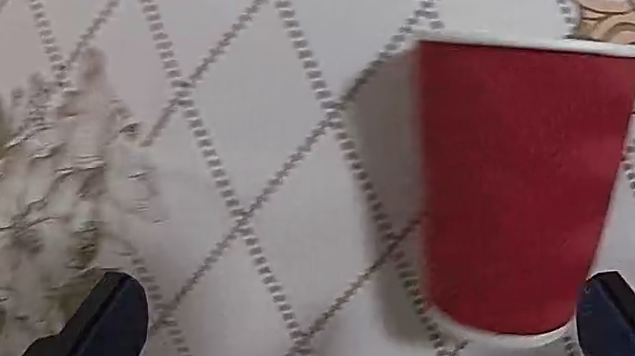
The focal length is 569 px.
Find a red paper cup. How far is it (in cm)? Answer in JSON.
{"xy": [517, 186], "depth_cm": 17.3}
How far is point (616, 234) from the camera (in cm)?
24.2
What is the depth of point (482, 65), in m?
0.17
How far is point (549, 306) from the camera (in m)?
0.18
